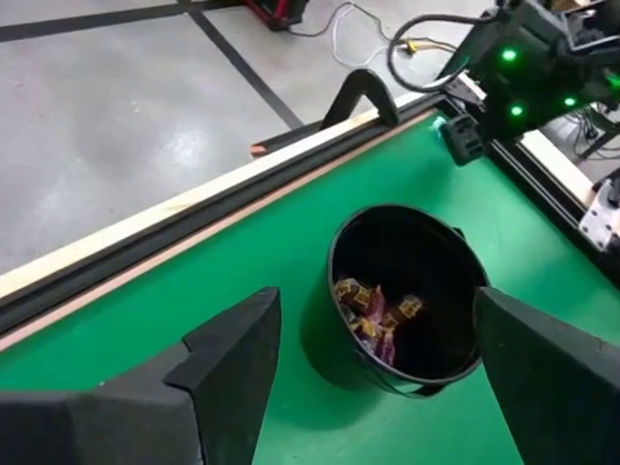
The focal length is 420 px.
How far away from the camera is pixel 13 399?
0.121ft

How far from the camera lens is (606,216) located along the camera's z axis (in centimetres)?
62.2

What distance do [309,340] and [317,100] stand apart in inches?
65.44

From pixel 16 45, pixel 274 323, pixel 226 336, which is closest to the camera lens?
pixel 226 336

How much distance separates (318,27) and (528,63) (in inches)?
80.48

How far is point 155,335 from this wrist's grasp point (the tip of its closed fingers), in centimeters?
28.4

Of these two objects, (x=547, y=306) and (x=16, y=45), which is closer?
(x=547, y=306)

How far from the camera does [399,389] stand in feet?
0.956

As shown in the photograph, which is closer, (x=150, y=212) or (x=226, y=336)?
(x=226, y=336)

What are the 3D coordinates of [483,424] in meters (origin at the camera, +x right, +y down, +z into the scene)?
(0.171, 0.189, 0.396)

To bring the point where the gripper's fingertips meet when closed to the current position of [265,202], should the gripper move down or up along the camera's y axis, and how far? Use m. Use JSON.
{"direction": "up", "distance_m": 0.052}

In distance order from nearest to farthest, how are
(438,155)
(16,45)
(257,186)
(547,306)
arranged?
(257,186) → (547,306) → (438,155) → (16,45)

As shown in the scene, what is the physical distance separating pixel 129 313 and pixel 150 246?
59mm

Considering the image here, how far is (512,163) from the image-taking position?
0.615 meters

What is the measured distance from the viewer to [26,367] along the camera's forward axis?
0.308m

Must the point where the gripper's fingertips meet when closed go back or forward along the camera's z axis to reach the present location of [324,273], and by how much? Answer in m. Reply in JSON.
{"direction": "forward", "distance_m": 0.189}

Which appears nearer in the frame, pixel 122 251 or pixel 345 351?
pixel 345 351

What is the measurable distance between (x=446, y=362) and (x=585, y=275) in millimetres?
369

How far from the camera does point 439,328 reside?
36.3cm

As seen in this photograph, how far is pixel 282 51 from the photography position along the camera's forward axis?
199.7 centimetres

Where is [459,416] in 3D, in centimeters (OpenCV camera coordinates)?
(14.5, 17.9, 39.3)

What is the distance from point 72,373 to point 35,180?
1.168 m

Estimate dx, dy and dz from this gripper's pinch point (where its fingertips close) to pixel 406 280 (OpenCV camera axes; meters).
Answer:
(0.074, 0.027, 0.291)

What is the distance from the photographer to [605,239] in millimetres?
588

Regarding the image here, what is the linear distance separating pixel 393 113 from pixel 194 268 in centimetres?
33.0

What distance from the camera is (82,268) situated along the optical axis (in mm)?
344

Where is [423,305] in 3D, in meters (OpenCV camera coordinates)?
(0.108, 0.070, 0.392)
